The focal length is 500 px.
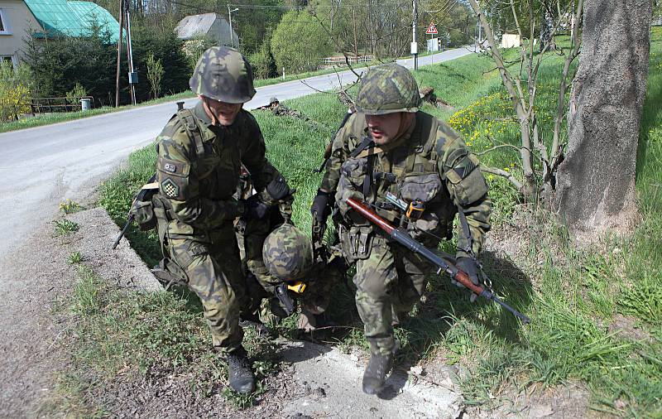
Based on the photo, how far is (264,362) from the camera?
329 cm

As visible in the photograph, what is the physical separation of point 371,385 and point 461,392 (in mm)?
546

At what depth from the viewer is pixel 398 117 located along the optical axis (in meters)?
2.85

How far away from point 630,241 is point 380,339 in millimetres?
2009

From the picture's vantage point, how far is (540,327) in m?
3.25

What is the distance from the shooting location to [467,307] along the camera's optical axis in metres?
3.61

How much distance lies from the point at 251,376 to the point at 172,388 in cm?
48

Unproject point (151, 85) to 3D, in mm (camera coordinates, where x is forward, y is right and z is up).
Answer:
(28859, -10387, 7173)

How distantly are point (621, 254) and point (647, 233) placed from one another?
0.26 metres

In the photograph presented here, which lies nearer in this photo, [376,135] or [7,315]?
[376,135]

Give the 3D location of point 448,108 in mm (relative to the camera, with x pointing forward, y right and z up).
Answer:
(13578, 3217, 2743)

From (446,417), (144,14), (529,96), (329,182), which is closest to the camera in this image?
(446,417)

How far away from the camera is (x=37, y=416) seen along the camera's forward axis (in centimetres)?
265

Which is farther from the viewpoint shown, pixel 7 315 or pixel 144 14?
pixel 144 14

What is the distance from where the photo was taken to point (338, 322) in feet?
12.6

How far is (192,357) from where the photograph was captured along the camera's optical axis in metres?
3.30

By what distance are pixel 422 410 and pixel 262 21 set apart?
204 ft

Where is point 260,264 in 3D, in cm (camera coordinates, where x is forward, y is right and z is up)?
(366, -52, -40)

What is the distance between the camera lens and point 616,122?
3.60 meters

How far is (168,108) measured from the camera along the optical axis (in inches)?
714

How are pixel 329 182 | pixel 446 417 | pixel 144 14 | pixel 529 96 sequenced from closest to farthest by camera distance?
pixel 446 417 → pixel 329 182 → pixel 529 96 → pixel 144 14

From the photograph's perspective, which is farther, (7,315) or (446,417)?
(7,315)

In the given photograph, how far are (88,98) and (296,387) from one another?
79.8 ft
